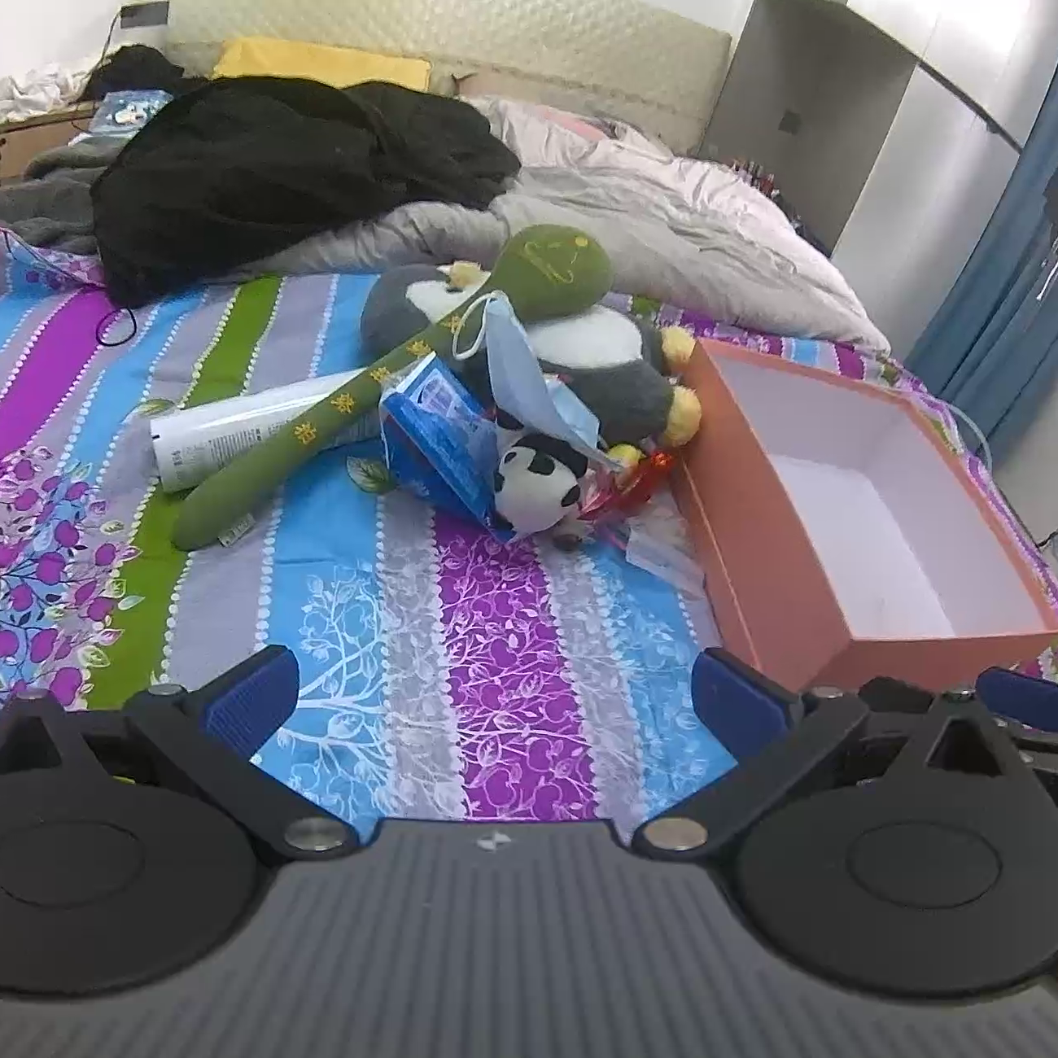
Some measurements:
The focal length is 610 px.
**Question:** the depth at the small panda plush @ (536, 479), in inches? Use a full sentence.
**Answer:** The distance from the camera to the small panda plush @ (536, 479) is 16.2in.

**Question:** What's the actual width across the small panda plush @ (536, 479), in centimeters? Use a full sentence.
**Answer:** The small panda plush @ (536, 479) measures 6.1cm across.

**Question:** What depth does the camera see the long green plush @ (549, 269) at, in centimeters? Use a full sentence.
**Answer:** Along the camera's viewing axis, the long green plush @ (549, 269) is 51.0cm out.

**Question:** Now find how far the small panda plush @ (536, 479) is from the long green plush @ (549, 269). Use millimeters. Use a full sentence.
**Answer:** The vector from the long green plush @ (549, 269) to the small panda plush @ (536, 479) has a length of 217mm.

